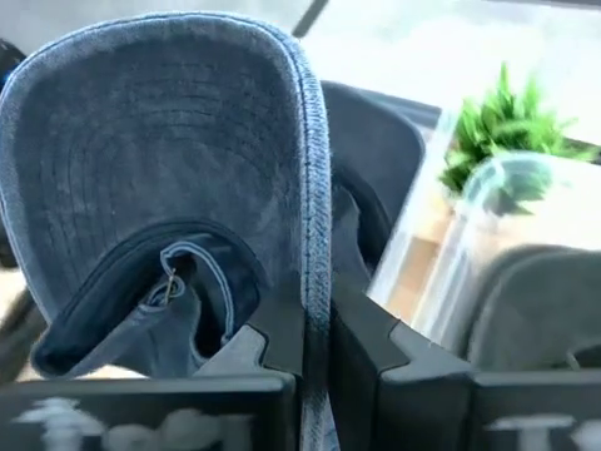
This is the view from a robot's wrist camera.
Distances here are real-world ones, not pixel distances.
Now find how far the point at (287, 204) is from the point at (511, 145). Answer: 0.23 m
Judging from the image, how far is the point at (282, 292) from the point at (53, 397)? Answer: 0.06 m
Is the separation between the point at (53, 397) and the camera under 0.021 m? Return a boolean. Answer: False
Which one's nearer, the point at (438, 228) or the point at (287, 204)? Answer: The point at (287, 204)
